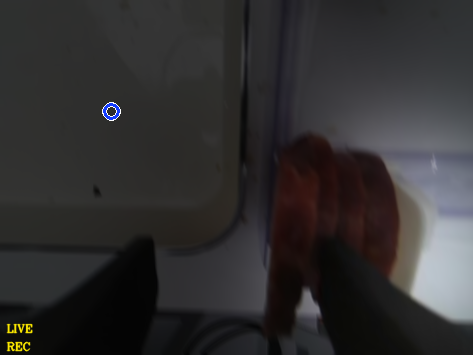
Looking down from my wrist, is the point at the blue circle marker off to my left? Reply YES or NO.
YES

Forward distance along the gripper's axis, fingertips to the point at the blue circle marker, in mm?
67 millimetres

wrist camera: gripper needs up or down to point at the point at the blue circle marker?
up

